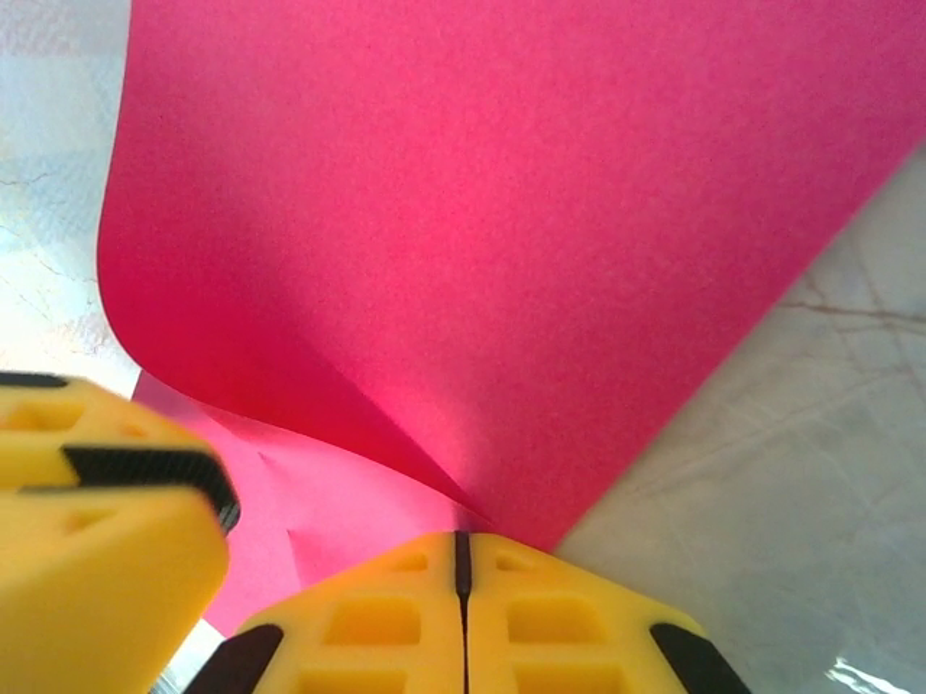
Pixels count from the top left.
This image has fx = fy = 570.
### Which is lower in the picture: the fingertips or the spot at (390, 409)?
the fingertips

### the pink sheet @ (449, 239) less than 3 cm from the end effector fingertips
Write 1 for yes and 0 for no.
0

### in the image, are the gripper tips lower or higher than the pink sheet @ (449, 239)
lower

